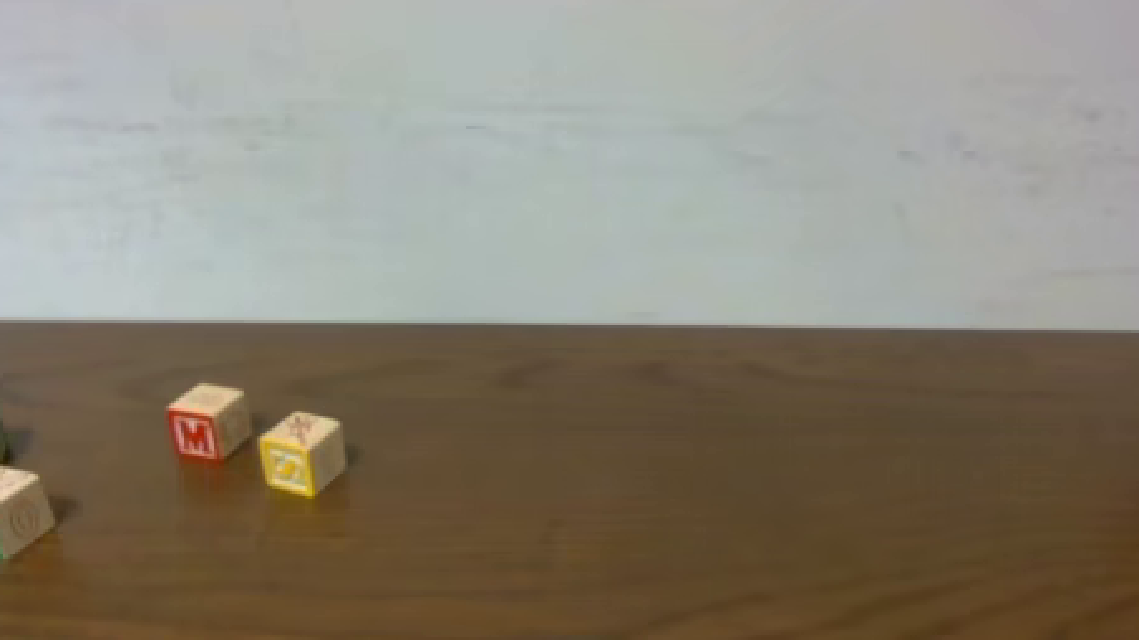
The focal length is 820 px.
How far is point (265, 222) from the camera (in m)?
0.564
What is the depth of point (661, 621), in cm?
34.6
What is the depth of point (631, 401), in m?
0.513
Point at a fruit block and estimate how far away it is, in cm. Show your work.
Position in the image: (210, 419)
Edges: (170, 422), (250, 422)
Size in pixels = 250 - 170 = 80 px
True size: about 4.0 cm
Depth = focal length * true size / size in pixels = 820 * 4.0 / 80 = 41.0 cm
